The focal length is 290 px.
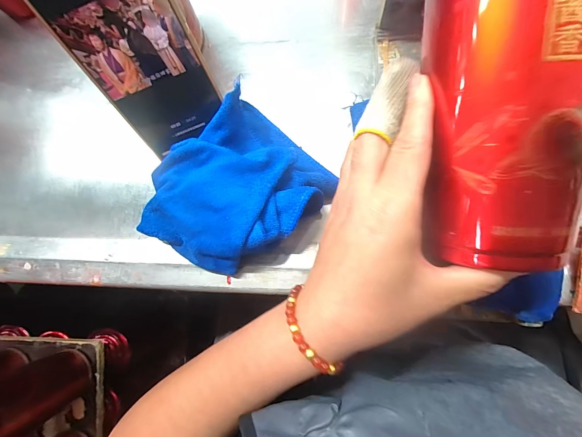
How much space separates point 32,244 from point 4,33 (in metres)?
0.218

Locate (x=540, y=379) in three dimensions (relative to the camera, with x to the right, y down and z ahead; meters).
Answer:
(0.169, 0.109, 0.194)

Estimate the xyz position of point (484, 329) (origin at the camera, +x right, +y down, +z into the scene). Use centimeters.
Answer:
(19.8, 11.4, 29.3)

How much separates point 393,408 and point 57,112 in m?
0.368

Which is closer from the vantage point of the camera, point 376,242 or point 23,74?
point 376,242

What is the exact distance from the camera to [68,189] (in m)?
0.277

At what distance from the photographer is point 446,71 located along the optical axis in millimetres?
157

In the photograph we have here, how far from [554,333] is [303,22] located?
0.447 meters

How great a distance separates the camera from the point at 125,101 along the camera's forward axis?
21.2cm

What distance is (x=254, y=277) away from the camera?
0.251 m

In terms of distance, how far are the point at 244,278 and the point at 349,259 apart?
0.422ft

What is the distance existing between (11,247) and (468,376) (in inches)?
16.30

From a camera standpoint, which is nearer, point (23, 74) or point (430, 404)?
point (430, 404)

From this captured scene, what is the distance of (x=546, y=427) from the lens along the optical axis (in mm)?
156

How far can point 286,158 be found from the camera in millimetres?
223

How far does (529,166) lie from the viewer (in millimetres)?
132

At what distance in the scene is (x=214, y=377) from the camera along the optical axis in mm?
199

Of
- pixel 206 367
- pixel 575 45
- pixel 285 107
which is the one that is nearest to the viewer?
pixel 575 45

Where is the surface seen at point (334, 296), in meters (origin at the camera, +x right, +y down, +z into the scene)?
(0.024, 0.043, 0.157)

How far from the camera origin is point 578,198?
0.476 feet

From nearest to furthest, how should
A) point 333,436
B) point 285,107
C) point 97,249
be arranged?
point 333,436 → point 97,249 → point 285,107

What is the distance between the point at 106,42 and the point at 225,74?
15.0 cm

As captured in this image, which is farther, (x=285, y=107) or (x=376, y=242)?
(x=285, y=107)
